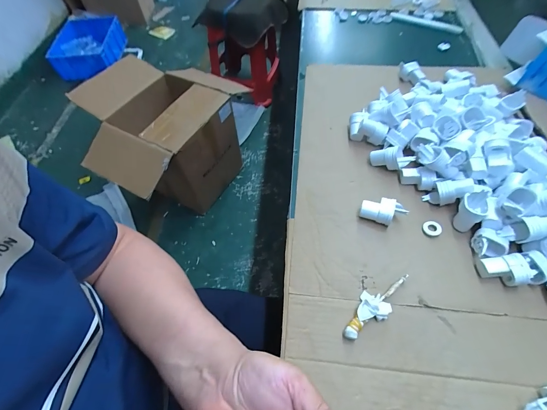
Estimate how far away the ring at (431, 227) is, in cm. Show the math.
Endpoints: (421, 228), (442, 228)
Real size ≈ 2.8 cm
Size in pixels = 442 − 421 = 21 px
Focal length ≈ 280 px
Depth = focal length × real size / size in pixels = 280 × 2.8 / 21 = 37.3 cm
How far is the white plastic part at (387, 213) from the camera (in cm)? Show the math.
Endpoints: (363, 200), (406, 214)
Real size ≈ 6.4 cm
Size in pixels = √((406 − 363)² + (214 − 200)²) = 45 px
Depth = focal length × real size / size in pixels = 280 × 6.4 / 45 = 39.8 cm
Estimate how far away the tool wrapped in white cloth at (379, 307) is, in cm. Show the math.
Endpoints: (343, 337), (408, 274)
Real size ≈ 10.7 cm
Size in pixels = √((408 − 343)² + (337 − 274)²) = 91 px
Depth = focal length × real size / size in pixels = 280 × 10.7 / 91 = 32.9 cm
